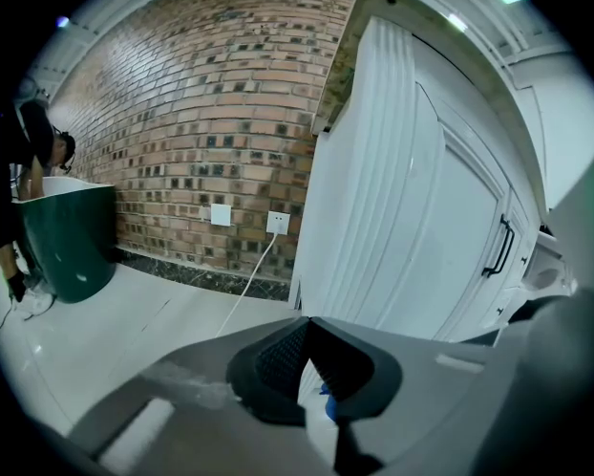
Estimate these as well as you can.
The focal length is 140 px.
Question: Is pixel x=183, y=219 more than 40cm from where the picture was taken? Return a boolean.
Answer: true

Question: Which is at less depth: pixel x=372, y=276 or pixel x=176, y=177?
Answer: pixel x=372, y=276

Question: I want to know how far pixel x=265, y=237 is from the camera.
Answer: 58.1cm

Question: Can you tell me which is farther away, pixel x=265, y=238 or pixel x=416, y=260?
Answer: pixel x=265, y=238

